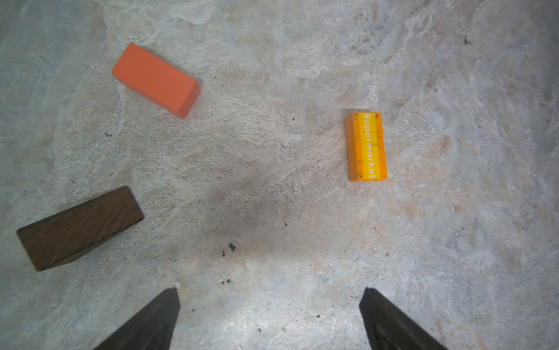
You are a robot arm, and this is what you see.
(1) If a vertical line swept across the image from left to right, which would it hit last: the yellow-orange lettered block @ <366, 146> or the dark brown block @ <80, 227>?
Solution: The yellow-orange lettered block.
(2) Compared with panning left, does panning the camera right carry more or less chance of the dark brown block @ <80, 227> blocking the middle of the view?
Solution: Less.
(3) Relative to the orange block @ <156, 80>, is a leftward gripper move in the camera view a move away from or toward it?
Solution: Toward.
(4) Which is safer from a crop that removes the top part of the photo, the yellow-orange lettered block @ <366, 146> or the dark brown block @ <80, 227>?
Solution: The dark brown block.
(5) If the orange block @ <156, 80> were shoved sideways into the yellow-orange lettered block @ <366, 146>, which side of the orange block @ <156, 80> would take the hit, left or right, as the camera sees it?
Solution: Right.
